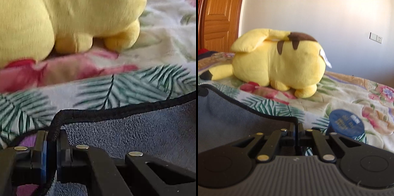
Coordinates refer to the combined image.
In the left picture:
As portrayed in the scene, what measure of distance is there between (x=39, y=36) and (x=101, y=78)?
4.23 inches

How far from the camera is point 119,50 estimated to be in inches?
16.29

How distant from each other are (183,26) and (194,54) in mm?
120

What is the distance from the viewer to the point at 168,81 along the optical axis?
0.310m

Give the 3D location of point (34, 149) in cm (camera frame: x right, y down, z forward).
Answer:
(-2.8, 2.4, 10.6)

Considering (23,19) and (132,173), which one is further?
(23,19)

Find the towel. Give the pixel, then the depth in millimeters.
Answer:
[182, 141], 223 millimeters

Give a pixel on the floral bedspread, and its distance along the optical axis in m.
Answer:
(182, 16), 0.552 m

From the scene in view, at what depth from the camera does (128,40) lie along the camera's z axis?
41.4 centimetres

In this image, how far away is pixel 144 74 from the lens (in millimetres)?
317

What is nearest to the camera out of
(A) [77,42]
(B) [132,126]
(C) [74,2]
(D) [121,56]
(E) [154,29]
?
(B) [132,126]

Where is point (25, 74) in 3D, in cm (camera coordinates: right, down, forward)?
(-9.8, -3.2, 32.1)

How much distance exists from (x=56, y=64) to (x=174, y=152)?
0.687ft

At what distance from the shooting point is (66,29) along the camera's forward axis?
0.351 meters

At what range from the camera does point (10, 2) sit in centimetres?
28.4

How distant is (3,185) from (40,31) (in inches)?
11.26

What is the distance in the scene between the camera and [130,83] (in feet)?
0.980

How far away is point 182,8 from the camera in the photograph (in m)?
0.589

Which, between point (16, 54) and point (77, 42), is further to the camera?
point (77, 42)
